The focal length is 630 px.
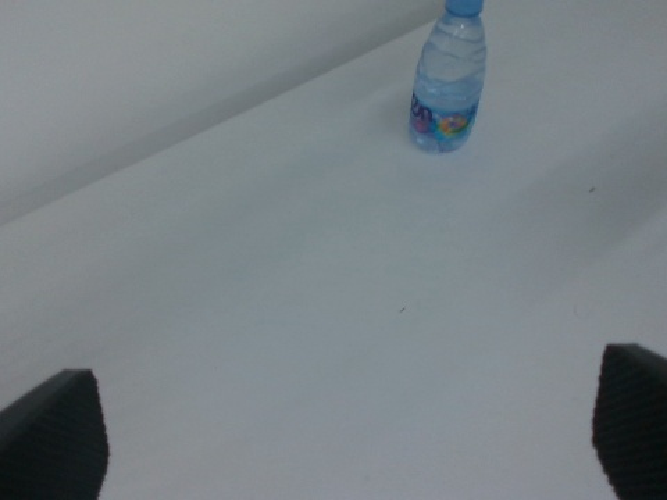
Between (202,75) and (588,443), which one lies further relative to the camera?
(202,75)

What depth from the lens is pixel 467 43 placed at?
561mm

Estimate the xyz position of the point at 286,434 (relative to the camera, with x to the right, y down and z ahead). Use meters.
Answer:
(-0.035, 0.139, 0.474)

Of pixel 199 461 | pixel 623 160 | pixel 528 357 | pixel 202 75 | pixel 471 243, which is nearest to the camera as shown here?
pixel 199 461

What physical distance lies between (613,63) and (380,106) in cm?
27.3

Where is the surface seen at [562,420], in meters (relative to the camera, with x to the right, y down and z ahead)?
(0.172, 0.128, 0.475)

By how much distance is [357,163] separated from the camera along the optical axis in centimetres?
63.9

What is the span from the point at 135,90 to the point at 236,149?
0.422ft

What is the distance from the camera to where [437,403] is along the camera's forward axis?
0.48 meters

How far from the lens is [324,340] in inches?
20.40

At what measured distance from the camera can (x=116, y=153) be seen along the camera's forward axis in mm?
706

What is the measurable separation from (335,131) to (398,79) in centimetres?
10.8

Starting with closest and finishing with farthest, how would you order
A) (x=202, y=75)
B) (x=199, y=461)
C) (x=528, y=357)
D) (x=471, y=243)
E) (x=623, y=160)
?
(x=199, y=461) < (x=528, y=357) < (x=471, y=243) < (x=623, y=160) < (x=202, y=75)

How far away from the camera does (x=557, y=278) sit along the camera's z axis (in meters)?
0.55

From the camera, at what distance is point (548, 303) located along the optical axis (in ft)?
1.75

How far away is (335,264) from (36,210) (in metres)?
0.30

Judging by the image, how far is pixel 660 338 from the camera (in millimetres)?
514

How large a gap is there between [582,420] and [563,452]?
0.03 m

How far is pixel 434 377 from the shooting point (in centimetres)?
49.8

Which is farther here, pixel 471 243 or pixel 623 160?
pixel 623 160

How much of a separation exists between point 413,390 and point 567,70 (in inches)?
17.11

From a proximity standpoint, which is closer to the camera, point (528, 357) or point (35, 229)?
point (528, 357)

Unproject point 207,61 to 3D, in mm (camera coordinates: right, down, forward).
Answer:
(-141, -211, 705)
